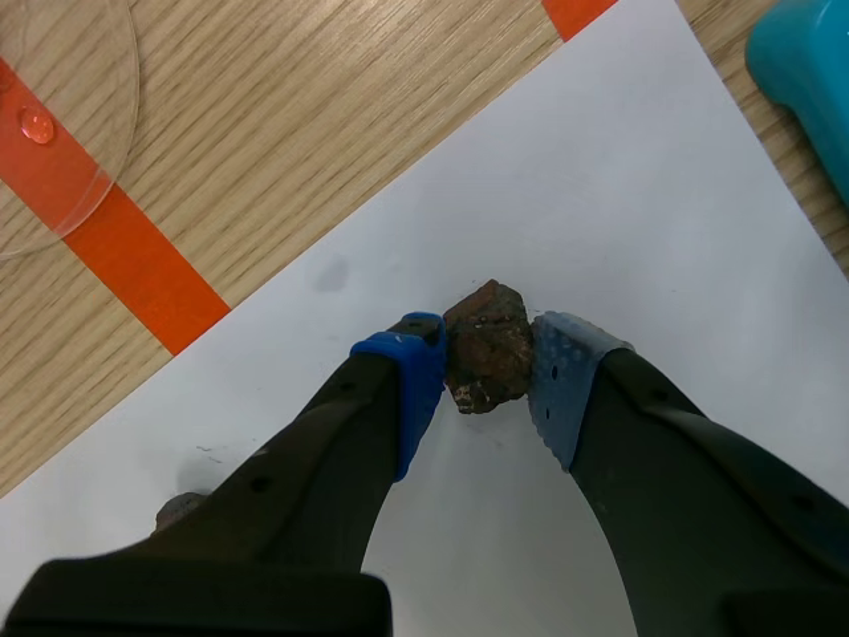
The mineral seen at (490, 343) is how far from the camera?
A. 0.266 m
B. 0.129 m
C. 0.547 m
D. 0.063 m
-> B
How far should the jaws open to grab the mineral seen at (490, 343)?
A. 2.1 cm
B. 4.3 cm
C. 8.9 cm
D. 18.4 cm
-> A
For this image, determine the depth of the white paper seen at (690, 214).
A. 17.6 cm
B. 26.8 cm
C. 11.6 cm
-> C
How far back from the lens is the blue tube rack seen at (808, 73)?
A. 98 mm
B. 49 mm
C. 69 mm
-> A
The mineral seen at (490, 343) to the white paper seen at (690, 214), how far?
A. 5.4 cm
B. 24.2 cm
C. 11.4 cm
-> A
